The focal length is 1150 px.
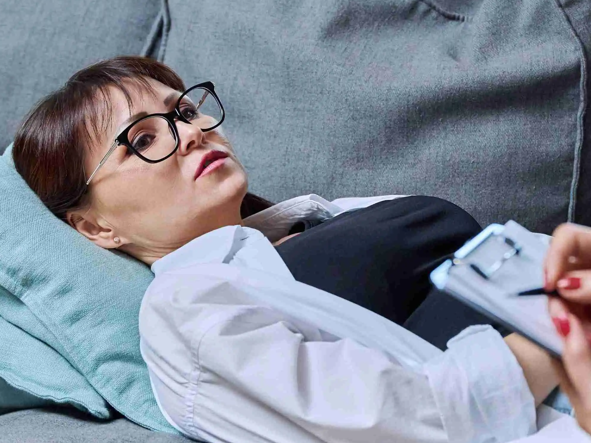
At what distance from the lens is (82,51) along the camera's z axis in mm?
1706

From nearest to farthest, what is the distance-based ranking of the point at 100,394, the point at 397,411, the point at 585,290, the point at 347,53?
the point at 585,290 < the point at 397,411 < the point at 100,394 < the point at 347,53

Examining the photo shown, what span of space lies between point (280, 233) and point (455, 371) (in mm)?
438

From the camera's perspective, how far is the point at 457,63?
144 cm

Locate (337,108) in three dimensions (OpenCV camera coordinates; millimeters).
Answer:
(55, -147, 1492)

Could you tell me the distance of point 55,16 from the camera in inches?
68.5

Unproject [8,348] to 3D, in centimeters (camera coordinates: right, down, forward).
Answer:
(-31, 14, 133)

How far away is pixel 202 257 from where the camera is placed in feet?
4.15

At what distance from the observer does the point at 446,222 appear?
1.35 metres

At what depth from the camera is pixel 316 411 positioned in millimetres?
1043

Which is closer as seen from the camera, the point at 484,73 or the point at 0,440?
the point at 0,440

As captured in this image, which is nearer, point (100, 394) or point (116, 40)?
point (100, 394)

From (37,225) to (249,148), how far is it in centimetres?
32

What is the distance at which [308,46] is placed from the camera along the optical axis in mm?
1519

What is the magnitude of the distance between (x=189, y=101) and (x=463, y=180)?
38 cm

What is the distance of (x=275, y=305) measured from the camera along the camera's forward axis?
1153 millimetres

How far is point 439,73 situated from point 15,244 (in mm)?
546

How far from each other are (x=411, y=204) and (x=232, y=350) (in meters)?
0.37

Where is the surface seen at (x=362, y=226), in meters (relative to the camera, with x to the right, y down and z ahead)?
(0.08, 0.01, 1.31)

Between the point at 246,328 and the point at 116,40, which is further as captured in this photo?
the point at 116,40

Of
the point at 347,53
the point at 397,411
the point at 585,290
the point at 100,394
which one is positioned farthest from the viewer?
the point at 347,53

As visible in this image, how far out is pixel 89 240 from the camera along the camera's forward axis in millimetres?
1409

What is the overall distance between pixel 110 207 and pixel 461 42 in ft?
1.60
